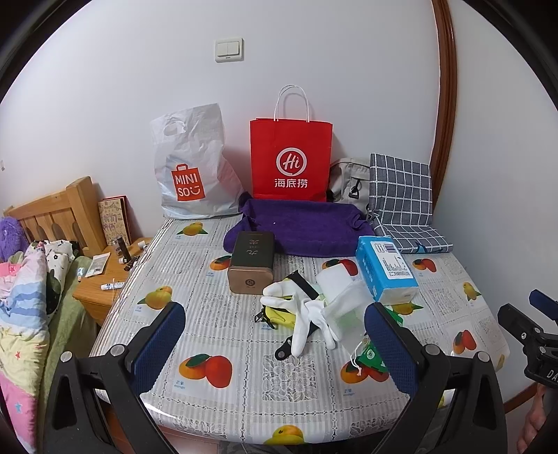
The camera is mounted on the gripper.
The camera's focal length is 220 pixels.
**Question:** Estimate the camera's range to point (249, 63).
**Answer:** 48.9cm.

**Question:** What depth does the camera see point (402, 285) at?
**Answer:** 34.1cm.

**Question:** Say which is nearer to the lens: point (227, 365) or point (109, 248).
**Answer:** Point (227, 365).

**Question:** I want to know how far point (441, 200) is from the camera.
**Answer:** 67.6cm.

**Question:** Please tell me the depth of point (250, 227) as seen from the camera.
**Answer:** 52.7cm.

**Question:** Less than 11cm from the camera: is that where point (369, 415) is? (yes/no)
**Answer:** No.

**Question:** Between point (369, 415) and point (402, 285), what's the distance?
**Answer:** 23.6cm.

